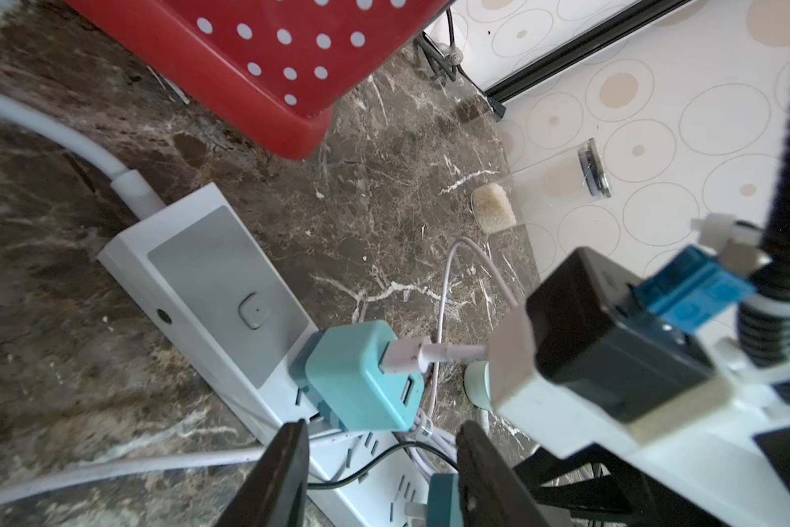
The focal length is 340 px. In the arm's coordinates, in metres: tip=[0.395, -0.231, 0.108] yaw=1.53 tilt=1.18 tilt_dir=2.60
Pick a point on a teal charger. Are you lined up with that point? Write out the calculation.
Teal charger: pixel (372, 400)
Spot straight below the gripper: (218, 436)
Error right in the image ~ 0.027 m
Error up in the image ~ 0.012 m
Image right, in the arm's axes = (cos(yaw), sin(yaw)) = (cos(1.53), sin(1.53)) = (0.041, 0.999)
Image up, in the arm's axes = (-sin(yaw), cos(yaw)) = (-0.999, 0.041)
Move = error right * image right + error up * image up = 0.027 * (0.041, 0.999) + 0.012 * (-0.999, 0.041) = (-0.011, 0.027) m
New position = tip + move = (0.395, -0.231) + (-0.011, 0.027) = (0.384, -0.204) m
Distance to move = sqrt((-0.011)**2 + 0.027**2) = 0.029 m
Lined up (within 0.02 m)? 0.029 >= 0.02, so no
